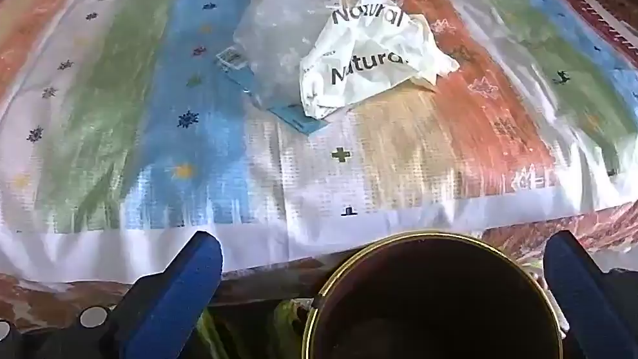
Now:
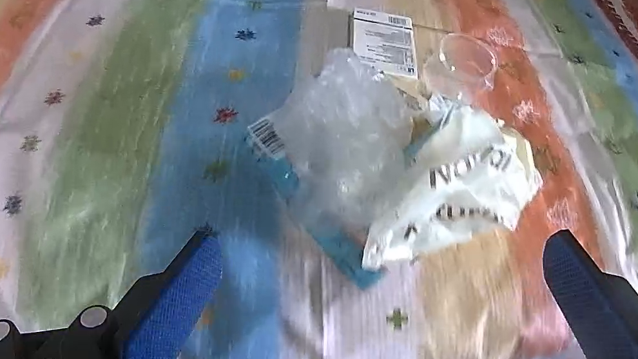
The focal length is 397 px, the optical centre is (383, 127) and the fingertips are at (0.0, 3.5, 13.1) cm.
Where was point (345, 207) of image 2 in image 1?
[288, 76]
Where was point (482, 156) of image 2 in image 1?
[375, 11]
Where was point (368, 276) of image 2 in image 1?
[312, 124]
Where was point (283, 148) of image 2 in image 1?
[244, 61]
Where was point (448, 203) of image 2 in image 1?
[361, 54]
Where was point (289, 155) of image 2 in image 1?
[248, 62]
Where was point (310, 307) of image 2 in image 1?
[270, 154]
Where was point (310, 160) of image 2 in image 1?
[260, 55]
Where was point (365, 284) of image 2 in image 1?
[311, 133]
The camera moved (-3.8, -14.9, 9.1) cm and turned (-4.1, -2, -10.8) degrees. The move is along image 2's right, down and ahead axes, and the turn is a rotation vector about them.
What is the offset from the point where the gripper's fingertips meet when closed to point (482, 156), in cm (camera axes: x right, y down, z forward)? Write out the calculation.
Same point in image 1: (375, 11)
Lens distortion: small
Corrected for the turn = (375, 11) rotated by (4.1, 2, 10.8) degrees = (414, -19)
Disparity in y = -19 - 156 = -175 px
Pixels from centre = -19 - 127 = -146 px
Depth = (focal length * move down - pixels from centre * move ahead) / disparity = (397 * (-14.9) - (-146) * 9.1) / (-175) = (-5915.3 - (-1328.6)) / (-175) = -4586.7 / (-175) = 26.2 cm
Right of the camera: about 6.7 cm
Down from the camera: about 2.0 cm
From the fingertips = (right, down, depth) - fingertips = (6.7, 2.0, 26.2) - (0.0, 3.5, 13.1) = (6.7, -1.5, 13.1) cm
Between the fingers? no
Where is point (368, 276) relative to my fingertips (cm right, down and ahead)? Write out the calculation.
Same point in image 1: (312, 124)
Lens distortion: small
Corrected for the turn = (312, 124) rotated by (4.1, 2, 10.8) degrees = (330, 84)
Disparity in y = 84 - 276 = -192 px
Pixels from centre = 84 - 127 = -43 px
Depth = (focal length * move down - pixels from centre * move ahead) / disparity = (397 * (-14.9) - (-43) * 9.1) / (-192) = (-5915.3 - (-391.3)) / (-192) = -5524 / (-192) = 28.8 cm
Right of the camera: about -1.1 cm
Down from the camera: about 11.3 cm
From the fingertips = (right, down, depth) - fingertips = (-1.1, 11.3, 28.8) - (0.0, 3.5, 13.1) = (-1.1, 7.8, 15.7) cm
Between the fingers? no
